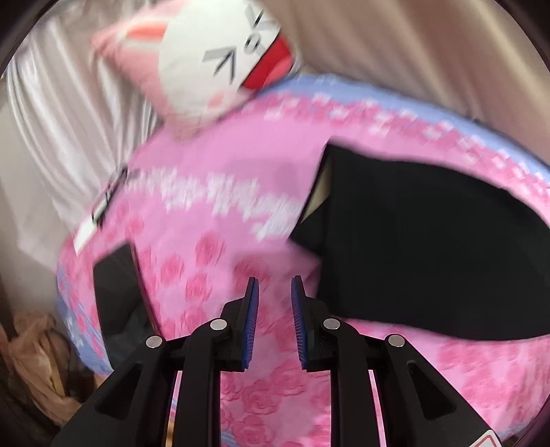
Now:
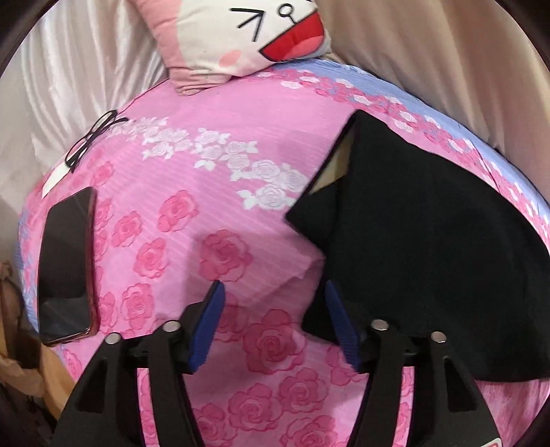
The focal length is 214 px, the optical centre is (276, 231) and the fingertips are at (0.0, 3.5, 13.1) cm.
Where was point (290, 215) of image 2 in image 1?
[293, 236]
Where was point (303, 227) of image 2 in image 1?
[304, 242]
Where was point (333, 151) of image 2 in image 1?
[317, 179]
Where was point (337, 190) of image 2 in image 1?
[324, 209]
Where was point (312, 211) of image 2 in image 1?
[310, 229]
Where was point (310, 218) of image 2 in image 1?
[308, 234]
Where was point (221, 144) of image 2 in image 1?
[230, 185]
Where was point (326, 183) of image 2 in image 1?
[316, 206]
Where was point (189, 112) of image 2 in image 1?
[194, 159]
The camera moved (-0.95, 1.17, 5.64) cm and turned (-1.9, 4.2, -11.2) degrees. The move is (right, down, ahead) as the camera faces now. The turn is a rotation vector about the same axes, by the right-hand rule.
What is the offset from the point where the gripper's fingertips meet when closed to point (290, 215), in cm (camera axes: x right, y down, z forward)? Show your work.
Match in image 1: (293, 236)
Lens distortion: small
With the camera's turn undone = (293, 236) rotated by (1.9, -4.2, 11.2) degrees = (277, 231)
Shift in y = 231 - 215 = 16 px
Pixels from centre = 231 - 231 = 0 px
Depth = (focal length × move down - pixels from centre × move ahead) / shift = (214 × 1.17 - 0 × 5.64) / 16 = (250.38 - 0) / 16 = 250.38 / 16 = 15.6 cm
Right of the camera = (x - centre x) × depth / focal length = (290 - 276) × 15.6 / 214 = 1.0 cm
Down from the camera = (y - centre y) × depth / focal length = (215 - 231) × 15.6 / 214 = -1.2 cm
Offset = (right, down, depth) - fingertips = (1.0, -1.2, 15.6) - (0.0, 3.5, 13.1) = (1.0, -4.7, 2.5) cm
If I closed now, would that point be between the fingertips? no
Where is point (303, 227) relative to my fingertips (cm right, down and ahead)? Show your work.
Match in image 1: (304, 242)
Lens distortion: small
With the camera's turn undone = (304, 242) rotated by (1.9, -4.2, 11.2) degrees = (286, 239)
Shift in x = 286 - 303 = -17 px
Pixels from centre = 286 - 276 = 10 px
Depth = (focal length × move right - pixels from centre × move ahead) / shift = (214 × (-0.95) - 10 × 5.64) / (-17) = (-203.3 - 56.4) / (-17) = -259.7 / (-17) = 15.3 cm
Right of the camera = (x - centre x) × depth / focal length = (303 - 276) × 15.3 / 214 = 1.9 cm
Down from the camera = (y - centre y) × depth / focal length = (227 - 231) × 15.3 / 214 = -0.3 cm
Offset = (right, down, depth) - fingertips = (1.9, -0.3, 15.3) - (0.0, 3.5, 13.1) = (1.9, -3.8, 2.2) cm
If I closed now, would that point be between the fingertips? no
